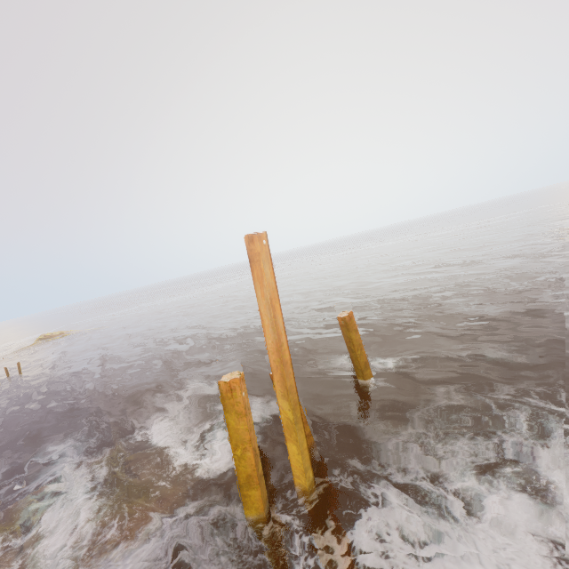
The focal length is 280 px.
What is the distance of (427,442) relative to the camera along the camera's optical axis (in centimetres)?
729

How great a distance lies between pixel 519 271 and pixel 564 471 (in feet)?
63.9

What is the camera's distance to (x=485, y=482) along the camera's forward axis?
19.3 feet

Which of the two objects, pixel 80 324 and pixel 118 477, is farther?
pixel 80 324

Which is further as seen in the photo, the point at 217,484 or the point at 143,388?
the point at 143,388

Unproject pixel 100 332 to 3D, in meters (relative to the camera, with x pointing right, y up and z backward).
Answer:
(-28.58, -7.54, -44.28)

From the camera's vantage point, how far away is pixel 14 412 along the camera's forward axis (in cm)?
1745

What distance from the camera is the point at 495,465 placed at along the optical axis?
620cm

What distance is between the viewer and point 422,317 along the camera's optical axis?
16.2 metres

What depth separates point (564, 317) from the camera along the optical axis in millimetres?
12070

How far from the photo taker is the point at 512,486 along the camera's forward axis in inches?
223

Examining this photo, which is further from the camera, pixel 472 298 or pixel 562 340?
pixel 472 298

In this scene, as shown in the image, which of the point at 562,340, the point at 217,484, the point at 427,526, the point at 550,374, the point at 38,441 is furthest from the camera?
the point at 38,441

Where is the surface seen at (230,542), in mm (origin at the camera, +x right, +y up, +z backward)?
(-1123, -5394, -5941)

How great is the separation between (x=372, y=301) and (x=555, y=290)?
10.5 metres

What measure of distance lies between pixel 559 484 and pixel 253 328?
768 inches

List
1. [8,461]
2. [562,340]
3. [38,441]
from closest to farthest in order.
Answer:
[562,340] < [8,461] < [38,441]

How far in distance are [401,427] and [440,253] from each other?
3653 cm

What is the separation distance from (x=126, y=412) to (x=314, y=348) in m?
9.69

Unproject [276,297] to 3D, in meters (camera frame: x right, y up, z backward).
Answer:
(-0.14, -0.24, -5.25)

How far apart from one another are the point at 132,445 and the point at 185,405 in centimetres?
253

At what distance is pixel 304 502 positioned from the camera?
5.64 meters

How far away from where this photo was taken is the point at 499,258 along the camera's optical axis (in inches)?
1057
